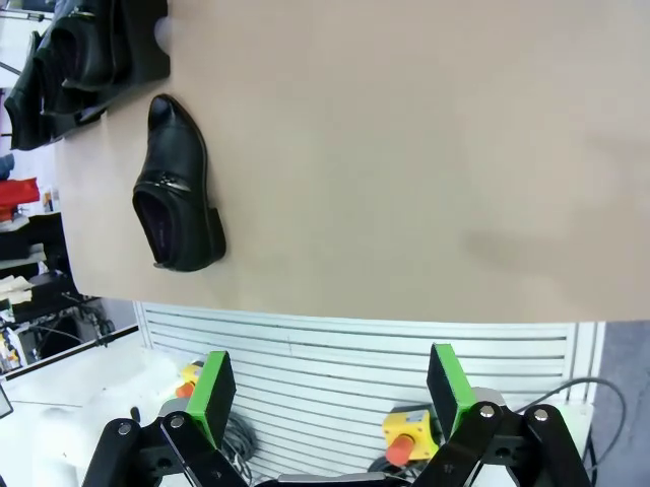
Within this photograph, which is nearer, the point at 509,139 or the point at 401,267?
the point at 509,139

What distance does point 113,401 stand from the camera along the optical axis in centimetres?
70.4

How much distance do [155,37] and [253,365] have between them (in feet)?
2.14

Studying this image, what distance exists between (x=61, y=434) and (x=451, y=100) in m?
0.91

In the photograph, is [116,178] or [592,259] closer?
[592,259]

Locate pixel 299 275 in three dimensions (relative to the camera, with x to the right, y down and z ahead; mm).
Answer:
(-35, 30, 462)

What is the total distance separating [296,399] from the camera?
0.70 m

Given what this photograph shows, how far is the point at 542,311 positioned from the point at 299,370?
471 mm

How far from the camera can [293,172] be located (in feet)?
1.43

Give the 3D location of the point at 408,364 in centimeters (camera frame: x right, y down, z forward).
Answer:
(13.0, 18.1, 56.4)

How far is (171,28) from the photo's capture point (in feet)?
1.59

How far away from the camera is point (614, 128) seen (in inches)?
10.22

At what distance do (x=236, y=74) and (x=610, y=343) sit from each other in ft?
4.40

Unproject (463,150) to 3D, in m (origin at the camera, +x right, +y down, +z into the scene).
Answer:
(0.134, -0.100, 0.339)

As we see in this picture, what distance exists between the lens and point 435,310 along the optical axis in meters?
0.39

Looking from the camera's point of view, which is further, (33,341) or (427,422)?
(33,341)

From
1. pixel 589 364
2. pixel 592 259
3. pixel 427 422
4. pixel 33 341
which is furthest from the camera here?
pixel 33 341

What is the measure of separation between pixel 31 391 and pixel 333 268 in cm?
104.4

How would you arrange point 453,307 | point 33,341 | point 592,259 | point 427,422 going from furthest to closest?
point 33,341 → point 427,422 → point 453,307 → point 592,259

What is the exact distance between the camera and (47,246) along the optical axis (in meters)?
1.56

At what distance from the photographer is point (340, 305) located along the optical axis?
1.454 feet

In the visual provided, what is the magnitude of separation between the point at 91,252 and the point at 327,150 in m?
0.64

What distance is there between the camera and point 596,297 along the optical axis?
0.981 feet
